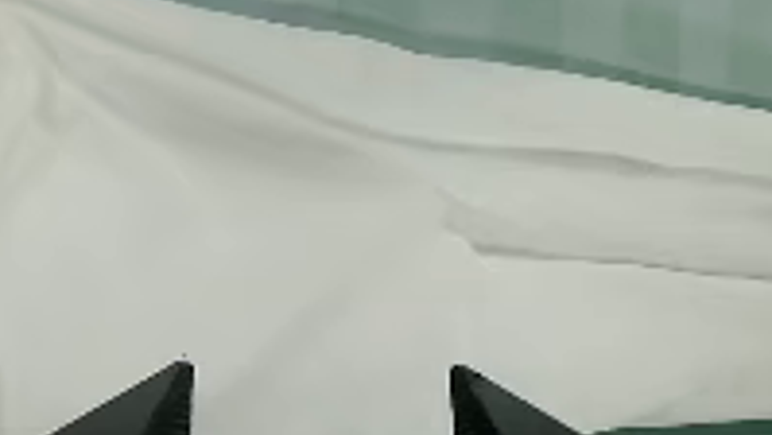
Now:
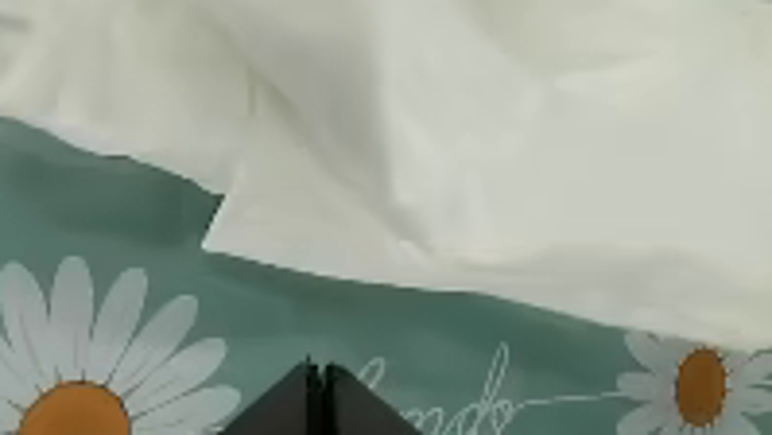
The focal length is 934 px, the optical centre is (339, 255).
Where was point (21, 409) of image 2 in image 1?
out of view
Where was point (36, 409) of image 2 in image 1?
out of view
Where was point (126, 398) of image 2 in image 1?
out of view
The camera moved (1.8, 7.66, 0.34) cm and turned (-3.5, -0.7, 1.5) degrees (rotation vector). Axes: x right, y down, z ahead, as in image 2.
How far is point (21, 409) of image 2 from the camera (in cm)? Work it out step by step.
Match in image 1: out of view, so can't triangulate
Depth by eye ≈ 29.7 cm
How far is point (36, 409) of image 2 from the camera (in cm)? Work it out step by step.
Match in image 1: out of view, so can't triangulate
Depth by eye ≈ 29.9 cm
